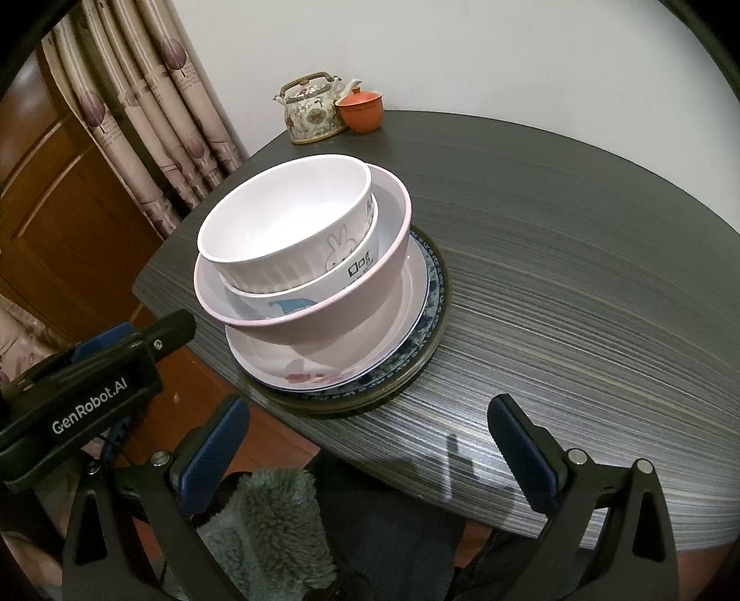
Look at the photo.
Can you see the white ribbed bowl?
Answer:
yes
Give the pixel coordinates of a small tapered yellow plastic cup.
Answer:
small tapered yellow plastic cup not visible
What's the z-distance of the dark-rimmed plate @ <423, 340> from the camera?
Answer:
roughly 19.3 cm
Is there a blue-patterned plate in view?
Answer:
yes
